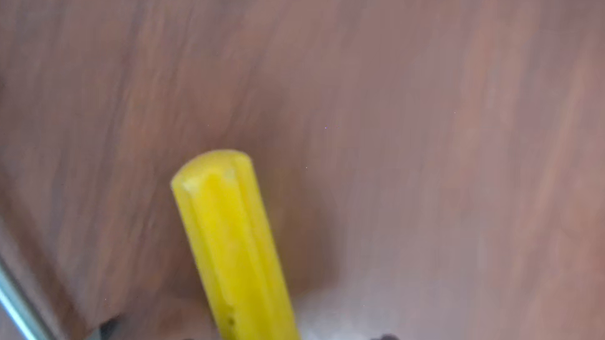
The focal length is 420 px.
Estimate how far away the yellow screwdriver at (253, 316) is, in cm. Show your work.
Actual span ≈ 1.7 cm
Endpoints: (217, 327), (291, 305)
Span in the image = √((291 − 217)² + (327 − 305)²) = 77 px
Depth = focal length × actual span / span in the image = 420 × 1.7 / 77 = 9.3 cm
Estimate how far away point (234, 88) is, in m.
0.104
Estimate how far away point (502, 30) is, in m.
0.117
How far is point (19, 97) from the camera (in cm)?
9.6
